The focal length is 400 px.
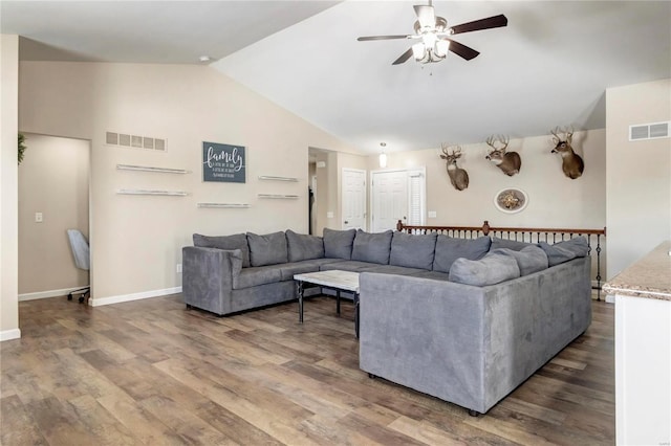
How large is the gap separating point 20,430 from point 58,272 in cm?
418

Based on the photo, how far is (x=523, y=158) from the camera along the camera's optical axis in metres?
6.99

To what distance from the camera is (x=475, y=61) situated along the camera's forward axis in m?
4.97

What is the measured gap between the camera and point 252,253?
5.45 meters

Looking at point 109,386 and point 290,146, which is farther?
point 290,146

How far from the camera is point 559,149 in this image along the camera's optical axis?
20.4 ft

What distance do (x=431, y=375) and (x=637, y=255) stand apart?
4047 mm

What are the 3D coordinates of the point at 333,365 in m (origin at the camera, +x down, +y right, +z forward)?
(1.11, -0.01, 3.10)

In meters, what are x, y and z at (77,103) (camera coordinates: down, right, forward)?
(-1.50, -3.23, 5.00)

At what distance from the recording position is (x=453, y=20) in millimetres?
4297

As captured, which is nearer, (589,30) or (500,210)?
(589,30)

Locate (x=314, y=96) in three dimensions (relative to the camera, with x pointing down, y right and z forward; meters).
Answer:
(-2.10, -0.36, 6.65)

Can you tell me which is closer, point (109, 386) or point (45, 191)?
point (109, 386)

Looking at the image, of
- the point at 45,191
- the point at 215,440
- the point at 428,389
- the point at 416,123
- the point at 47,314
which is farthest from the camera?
the point at 416,123

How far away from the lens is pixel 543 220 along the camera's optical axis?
680 centimetres

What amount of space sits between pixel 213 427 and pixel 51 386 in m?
1.39

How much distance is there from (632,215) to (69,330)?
6594 millimetres

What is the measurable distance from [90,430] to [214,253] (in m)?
2.53

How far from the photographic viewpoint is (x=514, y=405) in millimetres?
2451

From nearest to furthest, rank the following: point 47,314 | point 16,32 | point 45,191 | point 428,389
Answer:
point 428,389 < point 16,32 < point 47,314 < point 45,191

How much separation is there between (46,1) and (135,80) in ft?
7.52

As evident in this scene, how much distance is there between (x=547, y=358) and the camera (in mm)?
3033

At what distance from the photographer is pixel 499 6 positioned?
13.0 feet
